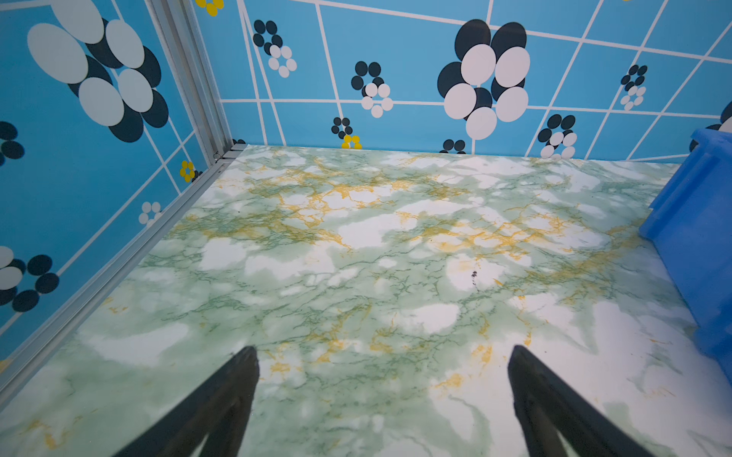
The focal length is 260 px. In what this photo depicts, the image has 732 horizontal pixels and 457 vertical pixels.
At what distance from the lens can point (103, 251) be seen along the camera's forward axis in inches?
11.31

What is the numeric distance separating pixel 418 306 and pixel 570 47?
459 millimetres

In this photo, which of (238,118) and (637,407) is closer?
(637,407)

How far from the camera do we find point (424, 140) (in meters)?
0.480

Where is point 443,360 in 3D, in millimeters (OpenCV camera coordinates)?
(48, 102, 191)

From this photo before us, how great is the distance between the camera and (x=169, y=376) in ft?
0.575

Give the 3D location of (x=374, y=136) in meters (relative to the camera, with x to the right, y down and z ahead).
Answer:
(-0.008, -0.133, 0.472)

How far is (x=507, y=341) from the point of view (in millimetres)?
203

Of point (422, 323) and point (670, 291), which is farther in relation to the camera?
point (670, 291)

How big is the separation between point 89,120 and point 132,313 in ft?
0.673

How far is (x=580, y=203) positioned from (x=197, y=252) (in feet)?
1.542

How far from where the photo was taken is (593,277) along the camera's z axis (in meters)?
0.254

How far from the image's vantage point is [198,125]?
42.6cm

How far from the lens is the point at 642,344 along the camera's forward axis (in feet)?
0.671

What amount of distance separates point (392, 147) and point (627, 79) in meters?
0.411

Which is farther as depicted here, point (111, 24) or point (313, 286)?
point (111, 24)

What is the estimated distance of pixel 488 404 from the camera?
0.559 ft

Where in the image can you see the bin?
(697, 237)
